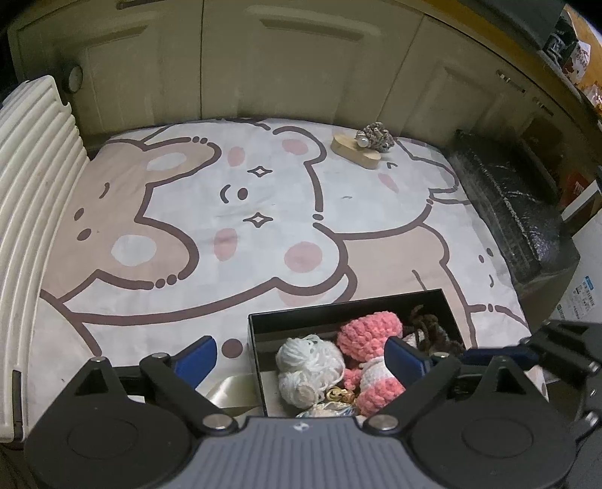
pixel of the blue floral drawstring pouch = not in the image
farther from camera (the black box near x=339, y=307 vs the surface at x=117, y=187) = surface at x=117, y=187
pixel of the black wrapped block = x=508, y=211
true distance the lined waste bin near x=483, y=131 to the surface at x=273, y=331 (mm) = no lined waste bin in this image
